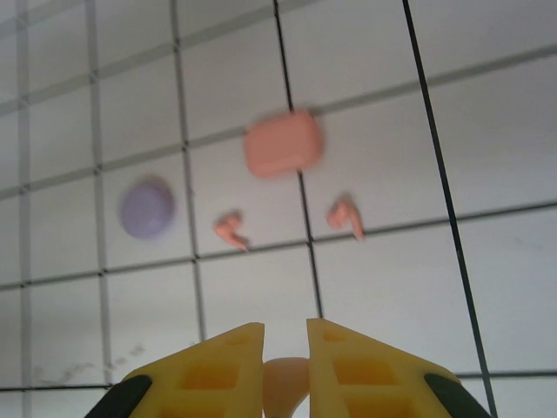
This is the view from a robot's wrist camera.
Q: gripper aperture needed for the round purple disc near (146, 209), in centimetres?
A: It's about 4.7 cm across.
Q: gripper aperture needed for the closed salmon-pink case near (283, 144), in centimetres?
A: It's about 6.0 cm across.
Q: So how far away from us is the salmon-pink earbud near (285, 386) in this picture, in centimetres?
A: Looks like 8.4 cm.
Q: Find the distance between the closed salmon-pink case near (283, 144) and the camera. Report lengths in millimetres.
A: Roughly 254 mm.
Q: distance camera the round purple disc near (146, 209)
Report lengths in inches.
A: About 11.3 in from the camera.
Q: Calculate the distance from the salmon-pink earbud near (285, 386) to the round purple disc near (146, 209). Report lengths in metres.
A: I get 0.236 m.
